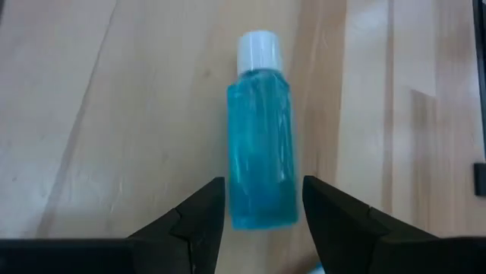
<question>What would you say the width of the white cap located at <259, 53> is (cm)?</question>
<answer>2.0 centimeters</answer>
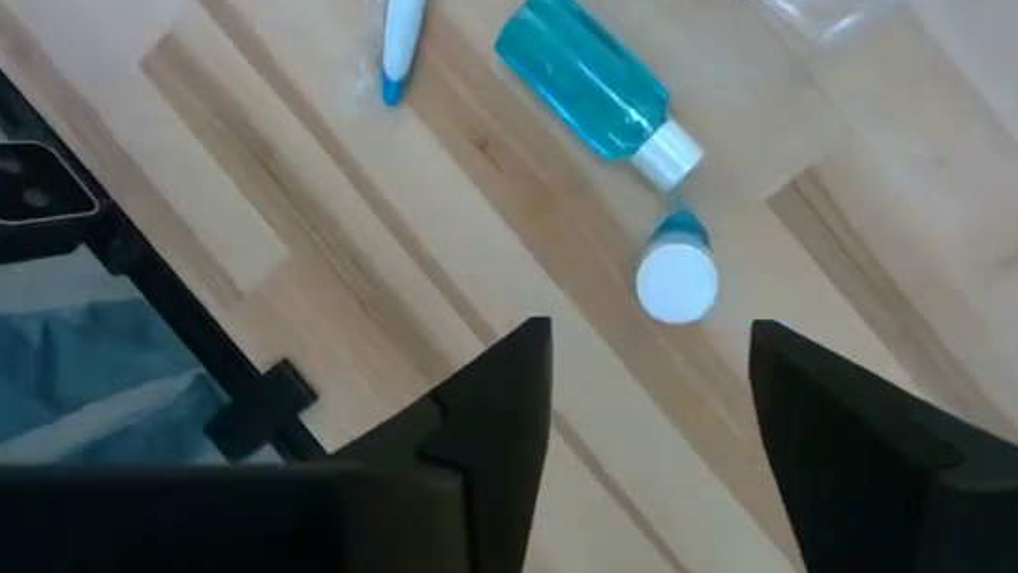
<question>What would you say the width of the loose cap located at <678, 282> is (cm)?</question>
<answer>2.1 centimeters</answer>
